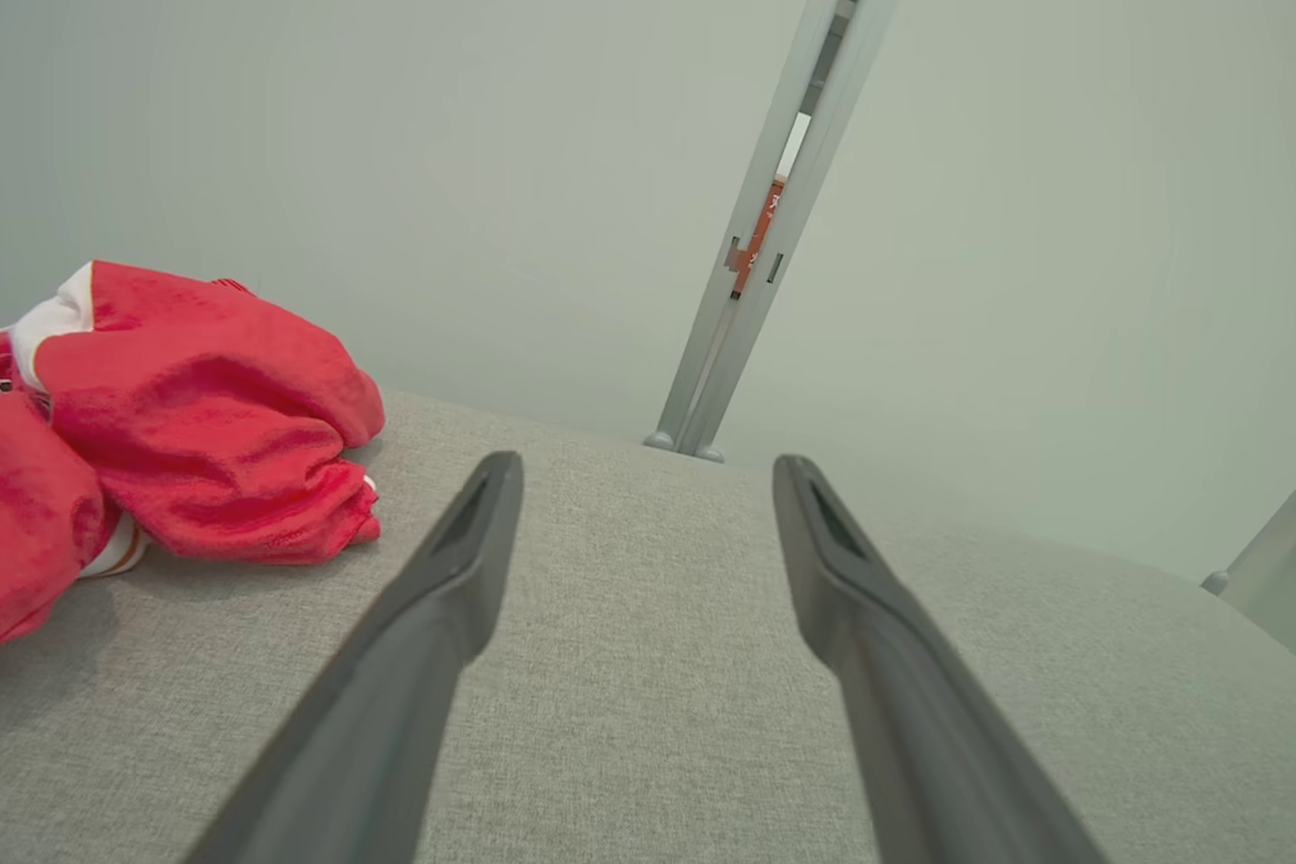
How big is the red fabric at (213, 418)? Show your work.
True size ≈ 13.2 cm
Opposite edges: (50, 393), (365, 443)
Size in the image = √((365 − 50)² + (443 − 393)²) = 319 px
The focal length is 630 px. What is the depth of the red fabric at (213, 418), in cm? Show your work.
Distance = focal length × true size / size in the image = 630 × 13.2 / 319 = 26.1 cm
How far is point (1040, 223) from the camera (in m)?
0.712
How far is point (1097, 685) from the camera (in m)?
0.376
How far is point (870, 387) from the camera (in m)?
0.798
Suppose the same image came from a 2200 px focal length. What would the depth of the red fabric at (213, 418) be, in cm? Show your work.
Distance = focal length × true size / size in the image = 2200 × 13.2 / 319 = 91.0 cm
